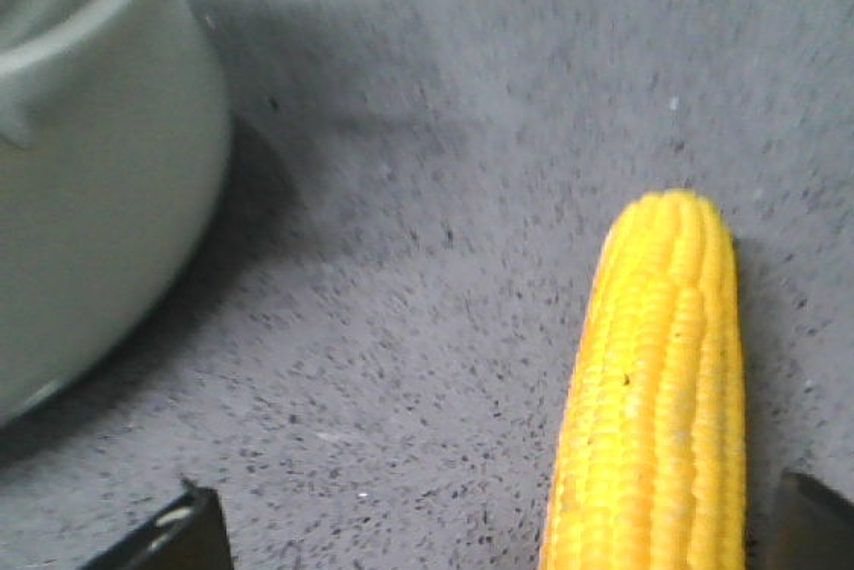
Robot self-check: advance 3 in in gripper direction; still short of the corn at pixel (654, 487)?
no
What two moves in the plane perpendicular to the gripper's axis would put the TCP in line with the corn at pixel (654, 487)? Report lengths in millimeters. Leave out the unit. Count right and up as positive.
38, -25
